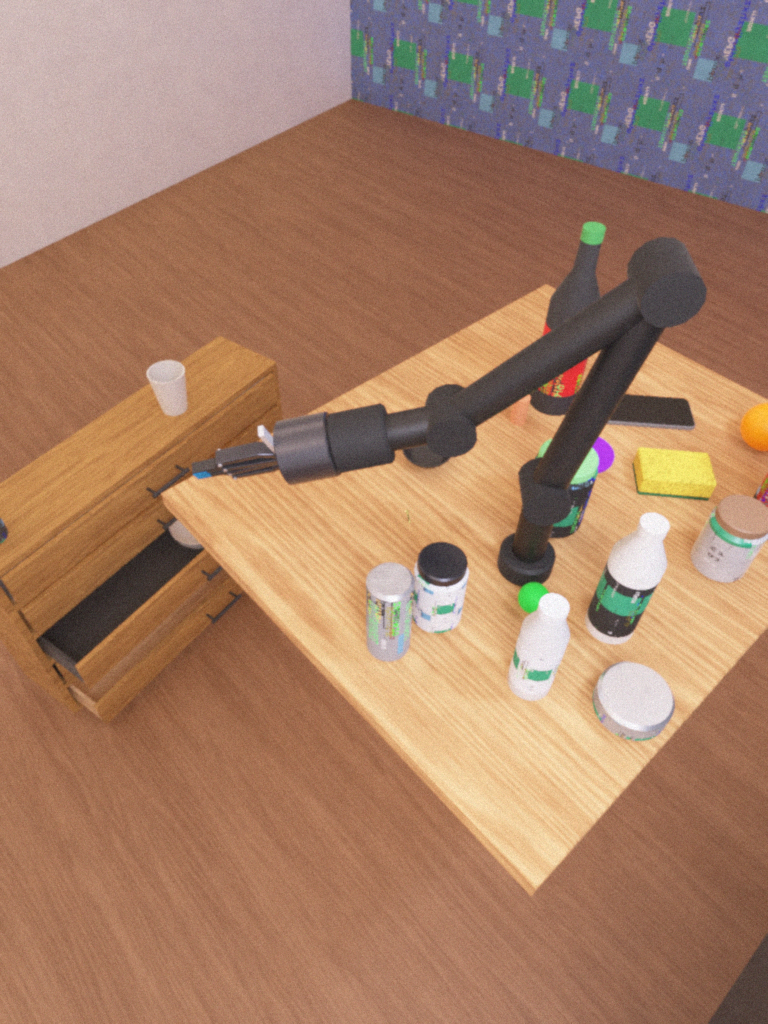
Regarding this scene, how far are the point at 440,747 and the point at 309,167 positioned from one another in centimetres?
383.1

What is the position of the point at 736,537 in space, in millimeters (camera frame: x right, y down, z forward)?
(436, 32, 890)

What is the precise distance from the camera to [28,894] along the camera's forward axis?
4.987 ft

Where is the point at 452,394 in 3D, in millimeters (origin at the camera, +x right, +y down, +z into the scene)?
(75, -128, 785)

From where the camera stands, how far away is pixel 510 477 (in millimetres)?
1075

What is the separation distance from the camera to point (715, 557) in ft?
3.026

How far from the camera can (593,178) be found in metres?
3.902

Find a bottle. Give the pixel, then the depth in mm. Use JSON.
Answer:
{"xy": [539, 648], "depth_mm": 753}

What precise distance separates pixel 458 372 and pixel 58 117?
282.0 cm

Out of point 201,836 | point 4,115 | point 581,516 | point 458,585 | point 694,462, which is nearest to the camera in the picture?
point 458,585

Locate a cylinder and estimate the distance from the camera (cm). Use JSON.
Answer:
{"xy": [520, 411], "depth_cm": 113.1}

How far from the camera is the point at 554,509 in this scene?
832 millimetres

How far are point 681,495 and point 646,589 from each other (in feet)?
1.002

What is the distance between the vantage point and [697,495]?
3.421 ft

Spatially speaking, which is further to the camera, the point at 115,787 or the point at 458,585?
the point at 115,787

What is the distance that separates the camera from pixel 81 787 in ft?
5.483

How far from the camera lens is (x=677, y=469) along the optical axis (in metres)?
1.042

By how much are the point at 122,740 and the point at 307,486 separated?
1.051 meters

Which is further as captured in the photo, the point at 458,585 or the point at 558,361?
the point at 458,585
